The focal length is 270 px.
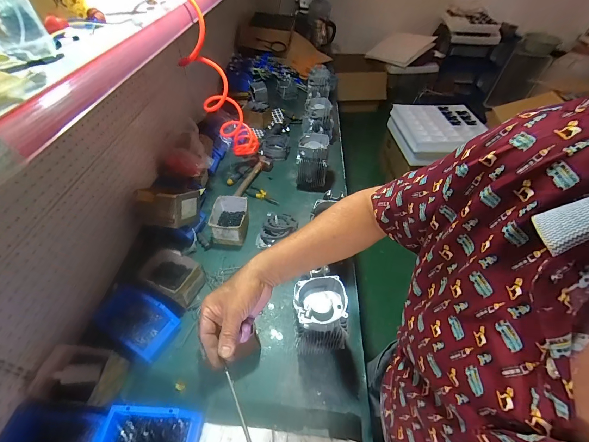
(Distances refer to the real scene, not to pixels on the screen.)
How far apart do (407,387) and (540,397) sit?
0.183 m

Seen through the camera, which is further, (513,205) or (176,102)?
(176,102)

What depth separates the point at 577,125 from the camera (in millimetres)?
181

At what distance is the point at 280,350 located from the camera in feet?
2.375

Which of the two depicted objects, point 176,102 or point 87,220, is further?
point 176,102

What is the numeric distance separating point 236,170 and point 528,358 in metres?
1.182

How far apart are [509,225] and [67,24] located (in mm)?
620

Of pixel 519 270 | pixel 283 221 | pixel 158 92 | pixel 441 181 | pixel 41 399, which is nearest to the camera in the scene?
pixel 519 270

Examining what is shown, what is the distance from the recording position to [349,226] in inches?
16.83

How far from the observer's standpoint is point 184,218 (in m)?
0.848

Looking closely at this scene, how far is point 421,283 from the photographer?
0.301 metres

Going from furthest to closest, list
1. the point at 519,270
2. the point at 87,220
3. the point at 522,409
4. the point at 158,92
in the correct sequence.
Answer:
the point at 158,92, the point at 87,220, the point at 519,270, the point at 522,409

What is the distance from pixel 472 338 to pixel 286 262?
0.834ft

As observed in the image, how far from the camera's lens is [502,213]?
214mm

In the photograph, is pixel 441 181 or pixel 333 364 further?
pixel 333 364

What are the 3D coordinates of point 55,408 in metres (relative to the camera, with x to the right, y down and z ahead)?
(-0.511, 0.401, 0.578)

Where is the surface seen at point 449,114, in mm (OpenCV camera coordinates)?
(1082, -744, 1890)

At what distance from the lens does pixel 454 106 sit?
6.354 feet

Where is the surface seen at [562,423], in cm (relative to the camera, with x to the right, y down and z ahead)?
(15.8, 11.9, 15.9)

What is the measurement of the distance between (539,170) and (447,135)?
1.806 metres

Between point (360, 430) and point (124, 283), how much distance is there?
73.2 centimetres

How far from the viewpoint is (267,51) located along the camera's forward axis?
210.4 centimetres

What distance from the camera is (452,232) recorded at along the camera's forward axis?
0.255 metres
